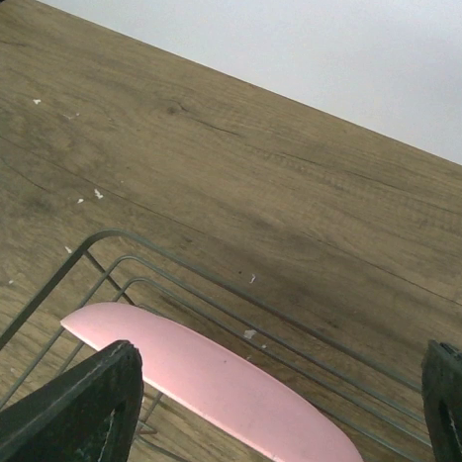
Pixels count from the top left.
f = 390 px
If the dish rack located at <143, 274> swapped spots with whatever lies at the centre of the frame, would the dish rack located at <143, 274> head left or right? Return JSON.
Answer:
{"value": "right"}
Where should a robot be, left or right of the dish rack located at <143, 274>, to pull it away from the side edge of the picture it's nearest? Return JSON.
Answer:
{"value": "right"}
